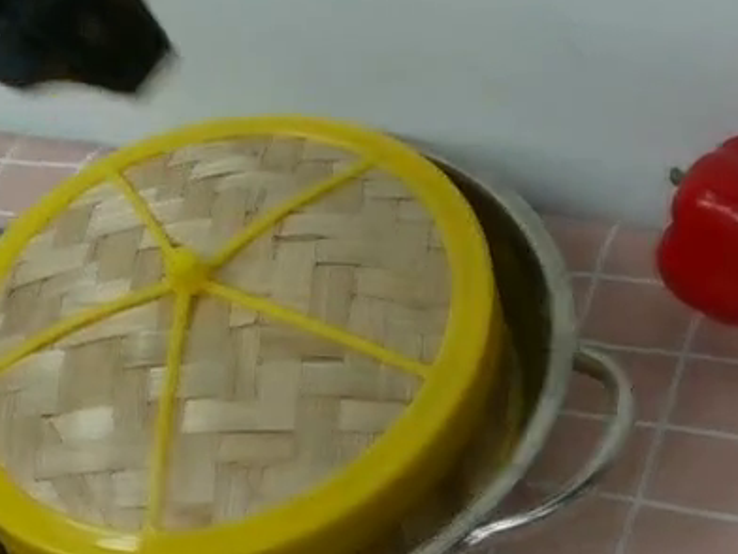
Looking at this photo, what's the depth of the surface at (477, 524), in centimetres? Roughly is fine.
59
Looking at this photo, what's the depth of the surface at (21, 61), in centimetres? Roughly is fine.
48
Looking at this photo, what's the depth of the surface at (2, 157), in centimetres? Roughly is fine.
92
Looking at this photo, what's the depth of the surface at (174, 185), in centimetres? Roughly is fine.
70
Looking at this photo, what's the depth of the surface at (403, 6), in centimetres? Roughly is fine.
76
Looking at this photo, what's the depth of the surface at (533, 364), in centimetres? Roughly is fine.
65
